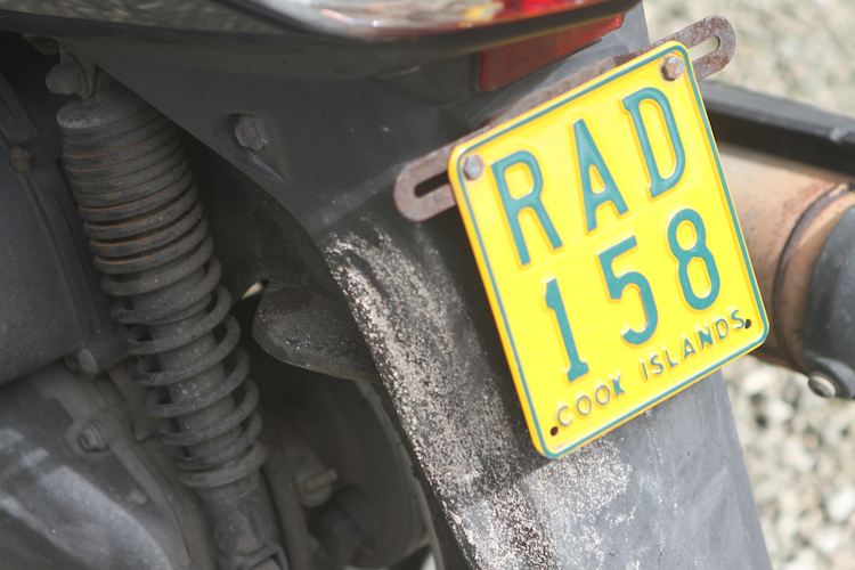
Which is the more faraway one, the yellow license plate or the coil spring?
coil spring
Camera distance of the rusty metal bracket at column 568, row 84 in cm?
57.0
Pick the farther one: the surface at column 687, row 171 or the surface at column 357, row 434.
surface at column 357, row 434
